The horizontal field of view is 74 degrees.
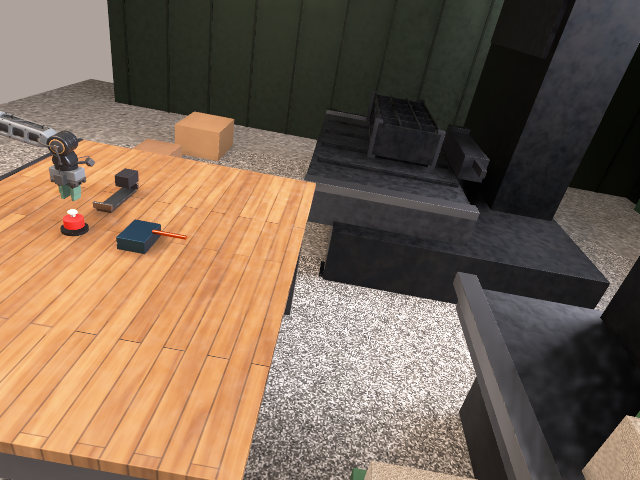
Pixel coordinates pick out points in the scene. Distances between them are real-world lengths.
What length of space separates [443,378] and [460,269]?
2.650ft

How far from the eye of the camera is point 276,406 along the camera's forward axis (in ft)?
6.717

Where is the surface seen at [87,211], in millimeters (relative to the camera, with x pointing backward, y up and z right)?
(-1663, 112, -914)

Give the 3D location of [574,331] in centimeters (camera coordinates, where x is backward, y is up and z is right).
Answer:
(-160.6, -34.7, 96.6)

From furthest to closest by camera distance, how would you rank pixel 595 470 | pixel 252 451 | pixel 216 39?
pixel 216 39 > pixel 252 451 > pixel 595 470

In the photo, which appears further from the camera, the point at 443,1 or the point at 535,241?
the point at 443,1

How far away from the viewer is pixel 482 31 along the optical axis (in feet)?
16.624

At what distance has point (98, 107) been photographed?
554.9cm

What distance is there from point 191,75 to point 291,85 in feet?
4.399

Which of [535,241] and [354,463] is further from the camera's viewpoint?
[535,241]

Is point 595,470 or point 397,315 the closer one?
point 595,470

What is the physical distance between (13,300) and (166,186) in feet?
2.921

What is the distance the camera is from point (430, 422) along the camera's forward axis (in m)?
2.114

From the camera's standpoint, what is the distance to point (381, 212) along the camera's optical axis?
2.891 m

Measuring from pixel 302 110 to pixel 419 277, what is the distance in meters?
3.539

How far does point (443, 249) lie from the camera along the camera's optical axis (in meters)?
2.858

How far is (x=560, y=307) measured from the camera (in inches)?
68.29

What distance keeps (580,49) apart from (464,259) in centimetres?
170.5

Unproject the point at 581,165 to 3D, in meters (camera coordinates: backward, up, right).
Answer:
(-5.745, 1.012, 3.552)

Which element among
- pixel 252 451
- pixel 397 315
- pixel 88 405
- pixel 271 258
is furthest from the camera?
pixel 397 315

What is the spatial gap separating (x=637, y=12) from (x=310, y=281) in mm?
2852

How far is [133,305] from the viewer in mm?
1253

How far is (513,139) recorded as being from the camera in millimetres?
3412
